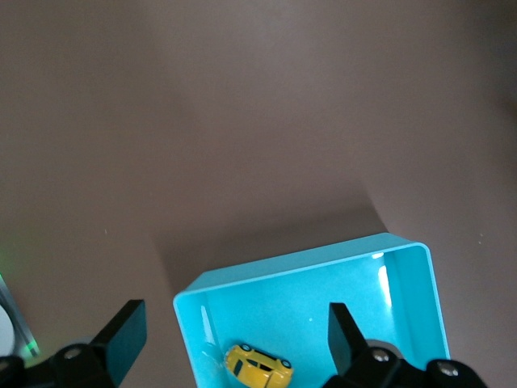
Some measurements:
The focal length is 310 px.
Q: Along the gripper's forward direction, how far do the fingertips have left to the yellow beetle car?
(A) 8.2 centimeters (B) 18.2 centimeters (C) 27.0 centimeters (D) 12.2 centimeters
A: C
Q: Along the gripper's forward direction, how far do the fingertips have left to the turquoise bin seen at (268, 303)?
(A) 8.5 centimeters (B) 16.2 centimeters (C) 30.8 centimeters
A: C
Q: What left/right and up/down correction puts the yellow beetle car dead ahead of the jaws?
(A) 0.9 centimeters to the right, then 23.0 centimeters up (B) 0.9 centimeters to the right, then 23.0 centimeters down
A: B
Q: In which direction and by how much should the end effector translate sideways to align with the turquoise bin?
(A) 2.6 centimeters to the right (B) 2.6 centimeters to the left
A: A
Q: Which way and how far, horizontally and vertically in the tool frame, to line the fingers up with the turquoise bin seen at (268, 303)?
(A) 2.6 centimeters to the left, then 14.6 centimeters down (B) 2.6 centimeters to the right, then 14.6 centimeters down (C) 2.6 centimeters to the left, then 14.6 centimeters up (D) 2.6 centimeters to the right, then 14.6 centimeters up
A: B
